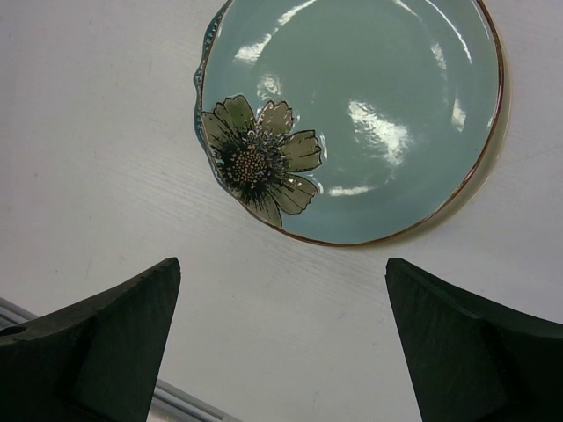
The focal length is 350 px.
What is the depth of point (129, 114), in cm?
33.0
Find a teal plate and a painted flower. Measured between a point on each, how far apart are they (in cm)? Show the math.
Teal plate: pixel (347, 114), depth ≈ 23.9 cm
Painted flower: pixel (257, 153), depth ≈ 25.5 cm
Gap in the image plane ≈ 6.8 cm
Depth gap = 25.5 − 23.9 = 1.6 cm
Distance = √(gap in the image plane² + depth gap²) = √(6.8² + 1.6²) = 7.0 cm
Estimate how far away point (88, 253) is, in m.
0.366
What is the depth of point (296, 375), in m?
0.338
